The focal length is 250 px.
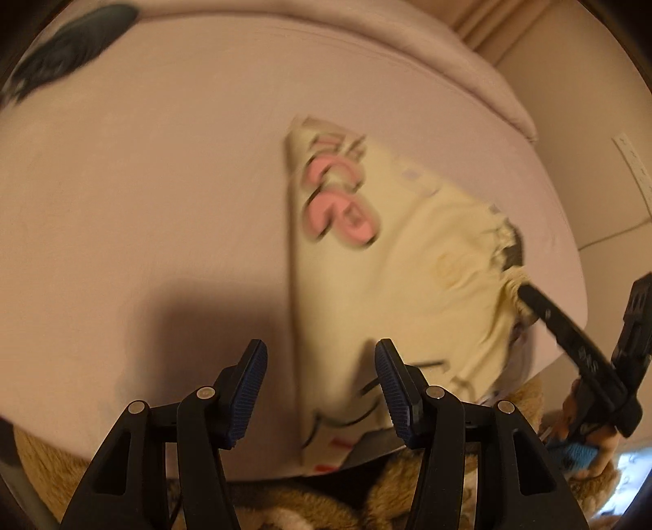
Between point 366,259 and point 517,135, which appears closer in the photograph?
point 366,259

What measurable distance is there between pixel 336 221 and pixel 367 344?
70 millimetres

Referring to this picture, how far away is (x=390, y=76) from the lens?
302 millimetres

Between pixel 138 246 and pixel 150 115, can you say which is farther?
pixel 150 115

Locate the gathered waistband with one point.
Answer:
(505, 253)

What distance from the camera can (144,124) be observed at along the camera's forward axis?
139mm

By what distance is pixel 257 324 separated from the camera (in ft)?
0.430

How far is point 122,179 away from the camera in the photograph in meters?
0.123

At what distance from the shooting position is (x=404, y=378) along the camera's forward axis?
8.3cm

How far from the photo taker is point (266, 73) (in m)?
0.204

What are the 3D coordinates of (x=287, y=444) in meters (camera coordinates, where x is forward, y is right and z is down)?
(0.118, -0.021, 0.093)

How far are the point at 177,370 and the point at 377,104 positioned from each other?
325 millimetres

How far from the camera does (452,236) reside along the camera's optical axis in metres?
0.177

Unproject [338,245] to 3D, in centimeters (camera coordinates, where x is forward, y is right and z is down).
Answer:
(13.8, 0.7, -1.8)

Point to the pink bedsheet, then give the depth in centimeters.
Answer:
[143,184], 12.8 centimeters

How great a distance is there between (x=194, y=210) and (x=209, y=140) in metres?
0.063

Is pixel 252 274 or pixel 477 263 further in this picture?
pixel 477 263

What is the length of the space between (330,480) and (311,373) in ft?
0.245

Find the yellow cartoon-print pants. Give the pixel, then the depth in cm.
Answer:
(387, 261), 14.9 cm

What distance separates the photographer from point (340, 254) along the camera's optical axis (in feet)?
0.451
